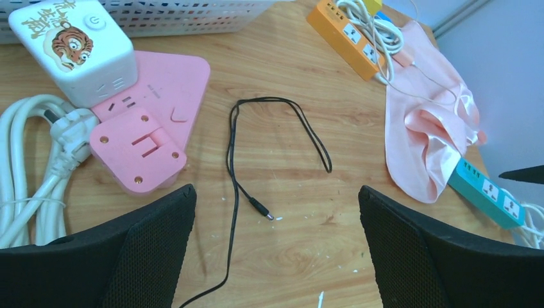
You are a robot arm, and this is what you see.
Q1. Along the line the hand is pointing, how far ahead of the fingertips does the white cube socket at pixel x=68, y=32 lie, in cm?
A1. Approx. 10.0 cm.

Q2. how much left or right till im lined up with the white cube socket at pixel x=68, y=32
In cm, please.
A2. Left: 14.3 cm.

